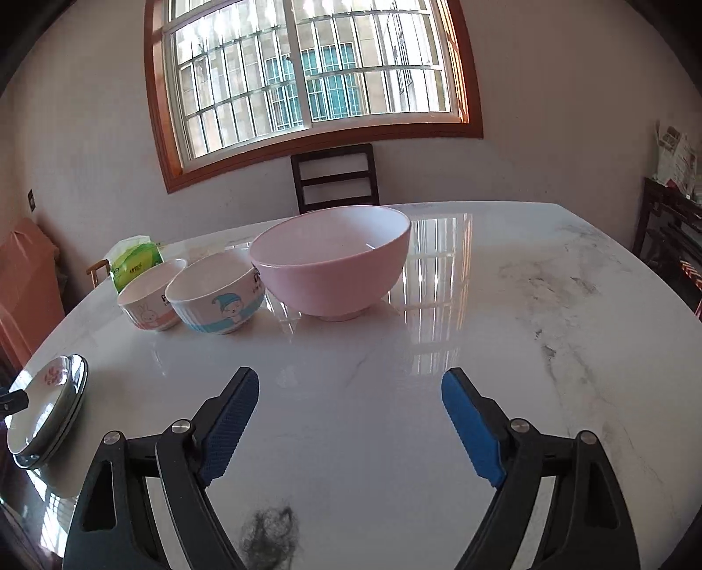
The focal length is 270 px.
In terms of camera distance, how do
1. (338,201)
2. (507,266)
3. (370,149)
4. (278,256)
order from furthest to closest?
(338,201), (370,149), (507,266), (278,256)

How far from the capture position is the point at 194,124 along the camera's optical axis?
1.10 metres

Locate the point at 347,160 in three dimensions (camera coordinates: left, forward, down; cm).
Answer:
(0.9, 104.3, -58.4)

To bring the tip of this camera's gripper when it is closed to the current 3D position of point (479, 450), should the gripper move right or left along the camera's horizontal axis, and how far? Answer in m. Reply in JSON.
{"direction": "right", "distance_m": 0.041}

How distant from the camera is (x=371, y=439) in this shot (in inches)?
6.12

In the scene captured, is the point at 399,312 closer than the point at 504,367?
No

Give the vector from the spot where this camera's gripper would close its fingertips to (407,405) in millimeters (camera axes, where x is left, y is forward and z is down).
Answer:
(-39, 44, 38)

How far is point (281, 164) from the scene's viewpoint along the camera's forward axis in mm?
1054

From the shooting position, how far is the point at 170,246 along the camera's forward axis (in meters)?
0.65

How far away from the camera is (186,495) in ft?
0.14

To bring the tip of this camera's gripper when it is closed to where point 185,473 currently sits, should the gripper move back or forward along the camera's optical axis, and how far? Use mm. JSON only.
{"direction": "back", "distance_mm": 81}

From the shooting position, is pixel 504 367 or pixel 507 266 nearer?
pixel 504 367

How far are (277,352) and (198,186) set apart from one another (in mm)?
1243

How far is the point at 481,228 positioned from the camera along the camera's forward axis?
418 mm

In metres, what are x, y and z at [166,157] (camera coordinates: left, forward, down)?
(0.927, 0.991, -0.710)

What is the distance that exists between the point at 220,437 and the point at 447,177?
1241mm

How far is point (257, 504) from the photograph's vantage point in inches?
4.77

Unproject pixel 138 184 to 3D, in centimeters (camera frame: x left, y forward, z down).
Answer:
(116.7, 105.4, -62.8)

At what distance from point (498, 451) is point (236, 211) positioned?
1332 mm

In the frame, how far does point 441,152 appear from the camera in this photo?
1003 mm

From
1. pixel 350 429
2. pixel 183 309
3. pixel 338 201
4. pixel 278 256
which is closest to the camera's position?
pixel 350 429

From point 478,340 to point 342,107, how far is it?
131.0 centimetres

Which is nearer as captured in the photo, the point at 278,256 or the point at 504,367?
the point at 504,367

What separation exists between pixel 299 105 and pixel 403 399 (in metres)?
1.38

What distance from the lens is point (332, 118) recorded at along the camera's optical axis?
3.678 feet

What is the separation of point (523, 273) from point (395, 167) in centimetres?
93.1

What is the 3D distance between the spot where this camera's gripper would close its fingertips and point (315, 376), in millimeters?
88
